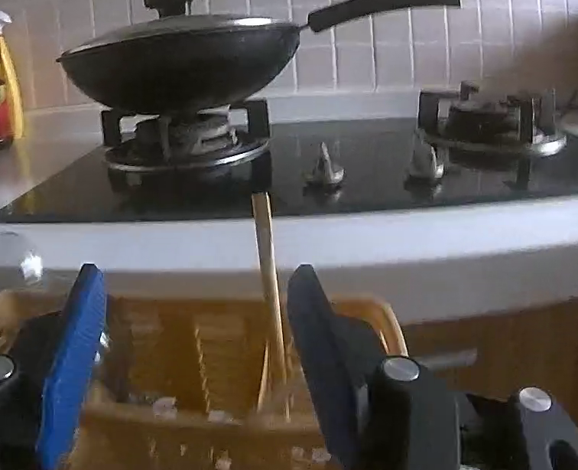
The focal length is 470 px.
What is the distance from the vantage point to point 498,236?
0.33 metres

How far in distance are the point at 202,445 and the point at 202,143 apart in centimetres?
45.6

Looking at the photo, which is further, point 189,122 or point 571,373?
point 189,122

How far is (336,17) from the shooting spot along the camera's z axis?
47.4 cm

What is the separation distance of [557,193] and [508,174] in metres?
0.07

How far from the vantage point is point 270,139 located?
25.41 inches

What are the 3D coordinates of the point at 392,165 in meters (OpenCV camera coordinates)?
(0.113, -0.072, 0.499)

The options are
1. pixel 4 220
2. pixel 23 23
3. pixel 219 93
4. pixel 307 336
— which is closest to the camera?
pixel 307 336

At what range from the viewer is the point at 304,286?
0.359 feet

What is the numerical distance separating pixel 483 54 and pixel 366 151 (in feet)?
1.52

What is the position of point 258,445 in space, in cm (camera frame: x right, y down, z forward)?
(-0.7, 6.8, 14.1)

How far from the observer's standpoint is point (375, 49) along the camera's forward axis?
2.666 ft

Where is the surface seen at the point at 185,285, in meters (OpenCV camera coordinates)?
(-0.067, 0.034, 0.306)

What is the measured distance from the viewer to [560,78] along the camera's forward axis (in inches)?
33.08

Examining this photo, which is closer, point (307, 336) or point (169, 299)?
point (307, 336)

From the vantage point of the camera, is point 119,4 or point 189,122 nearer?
point 189,122

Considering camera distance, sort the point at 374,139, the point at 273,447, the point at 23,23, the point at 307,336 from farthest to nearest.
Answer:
the point at 23,23 > the point at 374,139 > the point at 273,447 > the point at 307,336

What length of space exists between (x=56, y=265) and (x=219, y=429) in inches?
8.90

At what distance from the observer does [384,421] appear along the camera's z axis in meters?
0.08

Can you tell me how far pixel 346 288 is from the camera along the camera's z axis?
31.2cm

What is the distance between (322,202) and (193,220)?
11.1 cm

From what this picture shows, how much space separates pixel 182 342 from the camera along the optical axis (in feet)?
0.70

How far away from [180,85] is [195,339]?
33.7 centimetres
